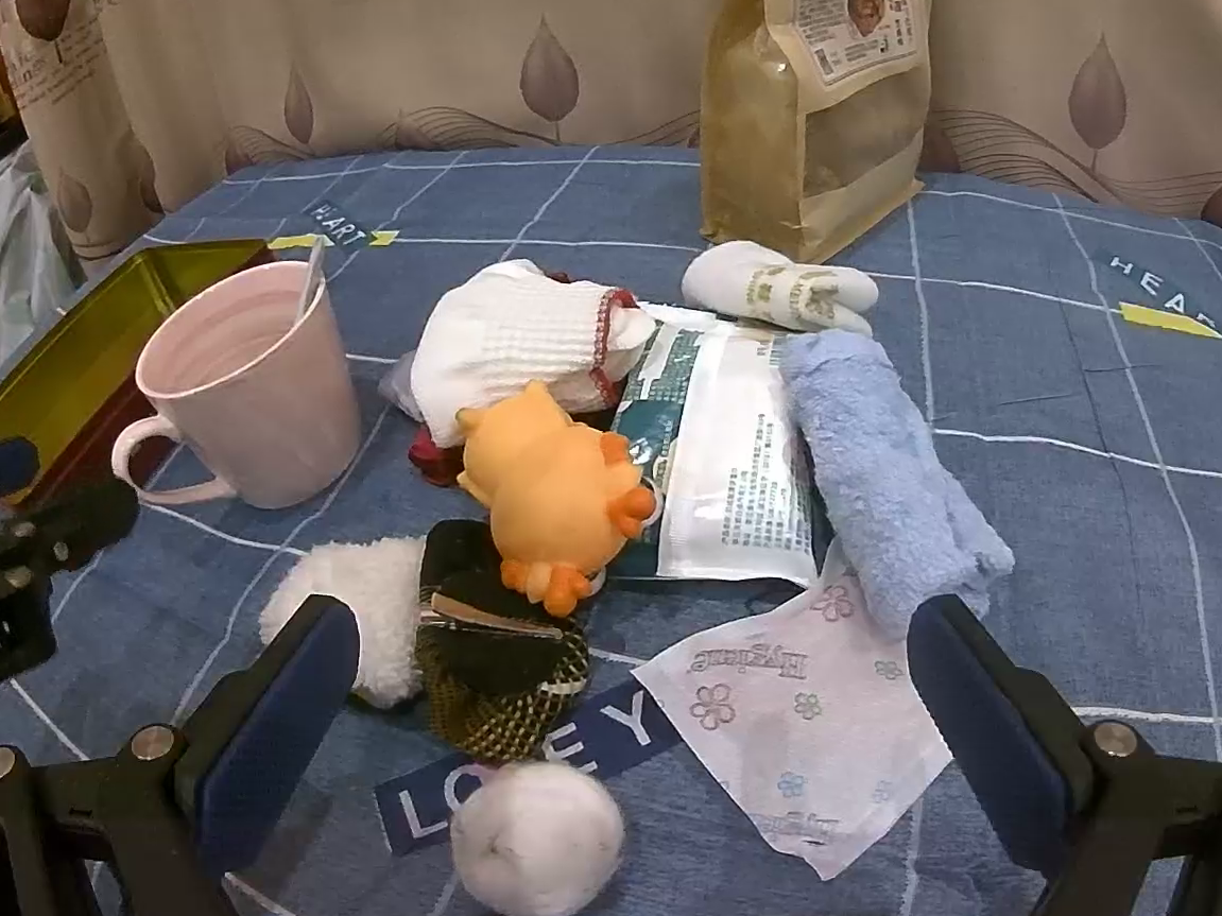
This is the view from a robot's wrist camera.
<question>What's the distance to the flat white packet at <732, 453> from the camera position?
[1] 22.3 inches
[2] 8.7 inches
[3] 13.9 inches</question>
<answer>[2]</answer>
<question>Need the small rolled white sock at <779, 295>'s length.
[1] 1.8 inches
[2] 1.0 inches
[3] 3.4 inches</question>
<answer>[3]</answer>
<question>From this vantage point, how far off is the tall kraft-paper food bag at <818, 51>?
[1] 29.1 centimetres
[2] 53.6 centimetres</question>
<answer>[1]</answer>
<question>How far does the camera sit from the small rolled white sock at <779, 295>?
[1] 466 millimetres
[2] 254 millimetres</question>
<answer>[2]</answer>
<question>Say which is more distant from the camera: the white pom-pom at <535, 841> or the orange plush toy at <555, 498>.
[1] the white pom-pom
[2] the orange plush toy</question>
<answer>[2]</answer>
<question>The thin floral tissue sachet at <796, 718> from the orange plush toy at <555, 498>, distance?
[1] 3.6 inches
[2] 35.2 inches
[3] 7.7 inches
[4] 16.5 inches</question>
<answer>[1]</answer>
